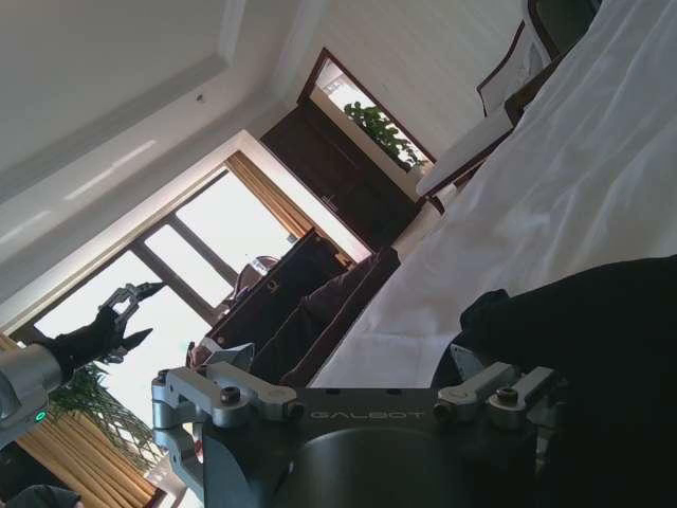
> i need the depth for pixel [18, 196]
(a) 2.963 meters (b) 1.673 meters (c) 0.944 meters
a
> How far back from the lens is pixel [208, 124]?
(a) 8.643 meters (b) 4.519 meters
b
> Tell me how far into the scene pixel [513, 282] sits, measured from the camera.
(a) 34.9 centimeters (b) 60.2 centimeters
a
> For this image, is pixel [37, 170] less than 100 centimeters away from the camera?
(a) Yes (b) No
b
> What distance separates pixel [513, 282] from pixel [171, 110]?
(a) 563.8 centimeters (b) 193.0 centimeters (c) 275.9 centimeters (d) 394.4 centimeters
d
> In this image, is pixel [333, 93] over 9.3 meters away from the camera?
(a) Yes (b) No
b
